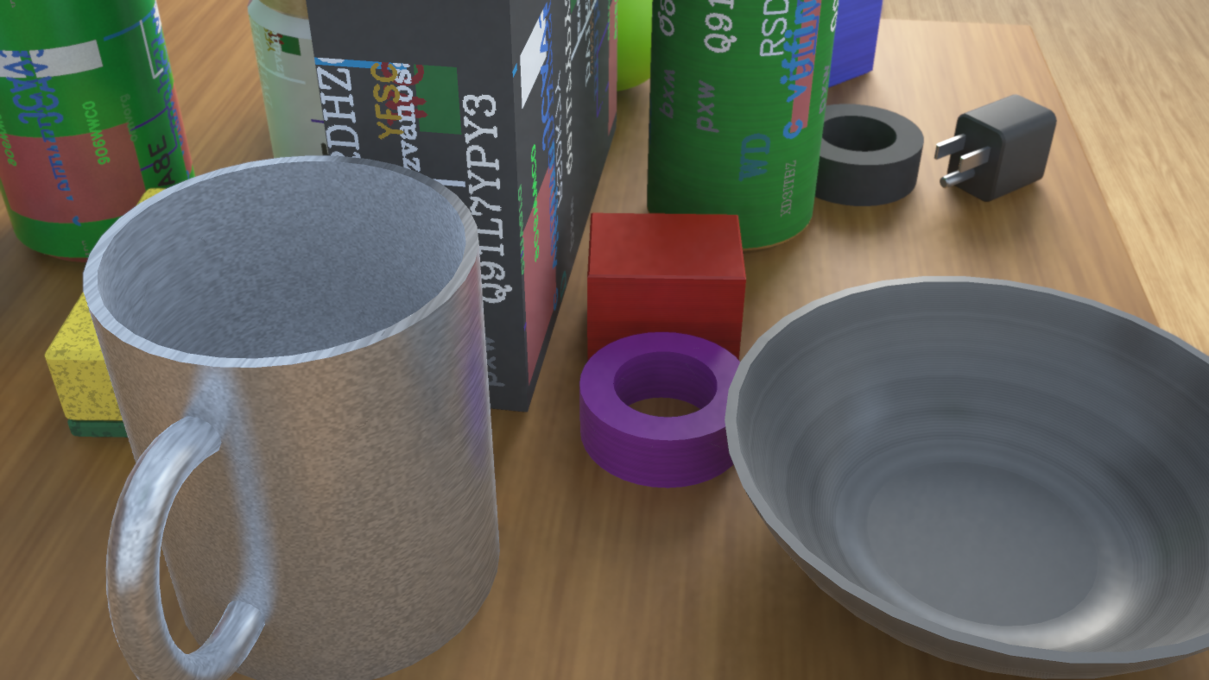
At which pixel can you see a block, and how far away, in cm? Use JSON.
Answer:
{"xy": [665, 278], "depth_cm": 39.5}

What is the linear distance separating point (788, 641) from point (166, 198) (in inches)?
7.64

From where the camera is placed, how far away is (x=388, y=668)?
1.026ft

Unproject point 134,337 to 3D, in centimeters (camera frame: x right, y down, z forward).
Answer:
(-9.8, 0.0, 25.6)

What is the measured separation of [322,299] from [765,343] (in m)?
0.126

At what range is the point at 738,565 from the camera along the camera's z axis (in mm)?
344

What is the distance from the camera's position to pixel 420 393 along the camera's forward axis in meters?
0.272

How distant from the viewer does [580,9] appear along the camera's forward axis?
425mm

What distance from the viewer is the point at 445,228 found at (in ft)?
1.013

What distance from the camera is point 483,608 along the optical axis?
0.332m

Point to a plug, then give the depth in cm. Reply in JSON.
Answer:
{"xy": [998, 147], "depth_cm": 48.6}

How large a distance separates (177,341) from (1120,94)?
2.436m

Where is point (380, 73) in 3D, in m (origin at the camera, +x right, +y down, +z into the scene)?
(-0.060, -0.071, 0.331)

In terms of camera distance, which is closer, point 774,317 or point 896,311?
point 896,311

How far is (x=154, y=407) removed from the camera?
0.263 m

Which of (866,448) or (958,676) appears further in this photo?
(866,448)

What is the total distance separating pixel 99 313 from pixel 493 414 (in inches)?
6.05

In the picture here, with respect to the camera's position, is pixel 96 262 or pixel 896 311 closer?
pixel 96 262

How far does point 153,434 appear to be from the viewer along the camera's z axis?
0.270 meters
